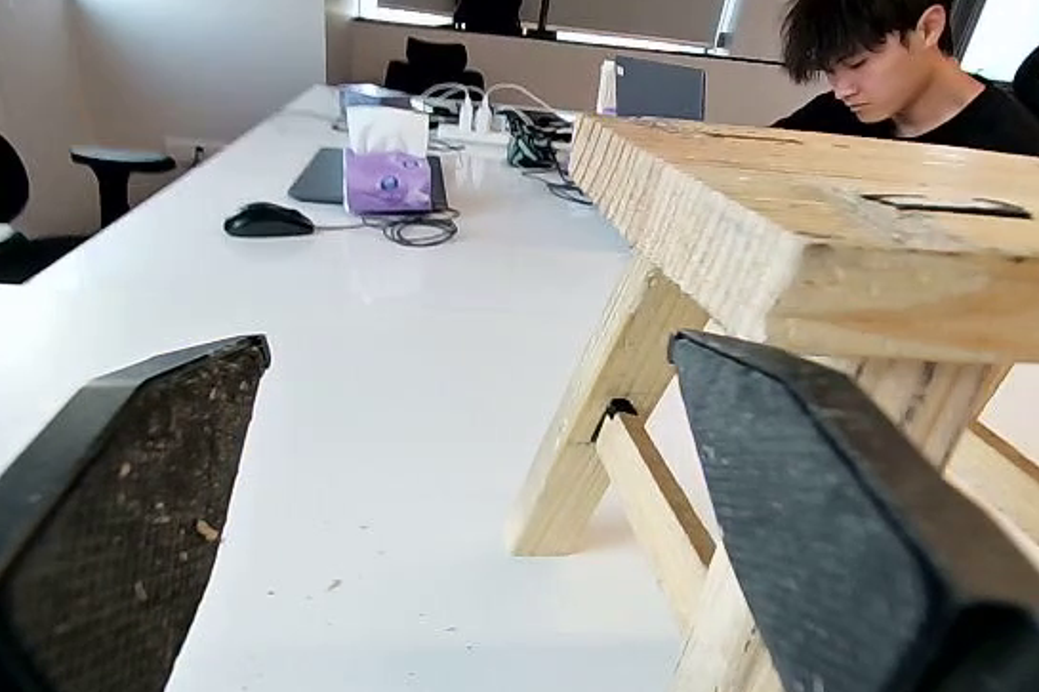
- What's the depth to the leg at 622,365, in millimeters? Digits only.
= 240
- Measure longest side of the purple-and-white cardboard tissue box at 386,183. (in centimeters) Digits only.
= 11.4
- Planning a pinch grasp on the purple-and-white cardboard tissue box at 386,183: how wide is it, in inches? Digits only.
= 3.0
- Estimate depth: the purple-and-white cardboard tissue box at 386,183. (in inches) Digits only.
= 30.1
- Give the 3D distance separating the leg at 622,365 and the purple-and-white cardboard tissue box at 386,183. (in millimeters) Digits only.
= 580
